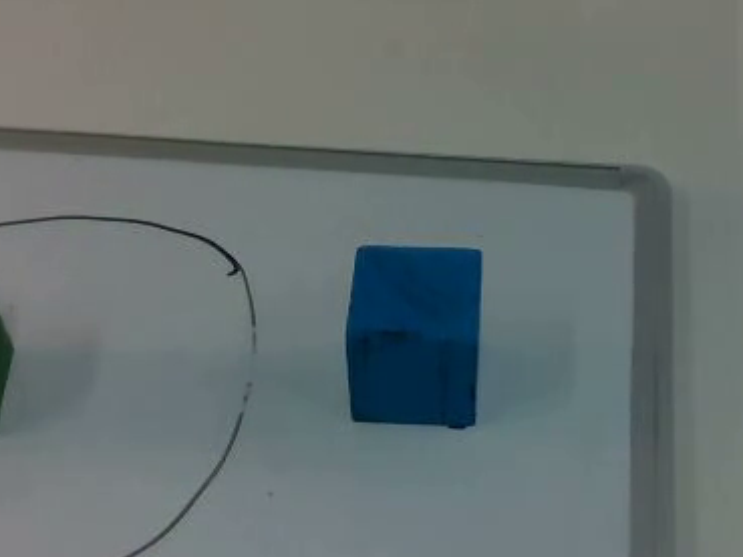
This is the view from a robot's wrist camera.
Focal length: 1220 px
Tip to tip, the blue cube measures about 68mm.
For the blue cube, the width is 48mm.
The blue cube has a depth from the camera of 458mm.
